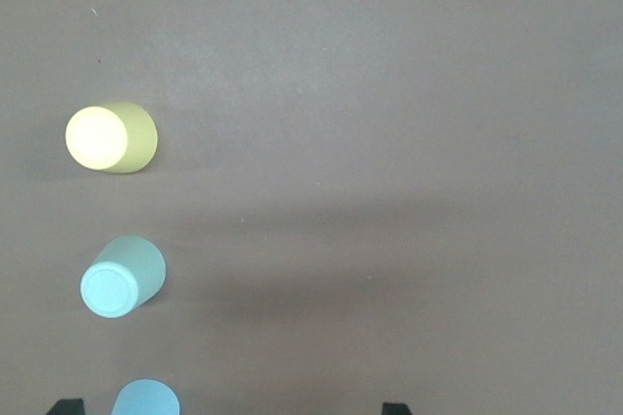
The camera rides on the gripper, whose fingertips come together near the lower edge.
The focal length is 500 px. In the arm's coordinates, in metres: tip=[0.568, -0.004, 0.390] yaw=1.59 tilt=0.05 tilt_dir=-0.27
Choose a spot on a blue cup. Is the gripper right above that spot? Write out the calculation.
Blue cup: pixel (146, 410)
Going straight down, the gripper lands at: (263, 228)
Offset right in the picture ≈ -0.126 m
Offset up in the picture ≈ -0.188 m
Picture right, in the arm's axes = (cos(yaw), sin(yaw)) = (cos(1.59), sin(1.59)) = (-0.019, 1.000)
Picture up, in the arm's axes = (-sin(yaw), cos(yaw)) = (-1.000, -0.019)
Move = offset right · picture right + offset up · picture up = -0.126 · (-0.019, 1.000) + (-0.188) · (-1.000, -0.019) = (0.190, -0.122) m
Target = tip + move = (0.568, -0.004) + (0.190, -0.122) = (0.758, -0.126) m
Distance to move = √(0.190² + (-0.122)²) = 0.226 m
Lined up (within 0.02 m)? 0.226 ≥ 0.02, so no
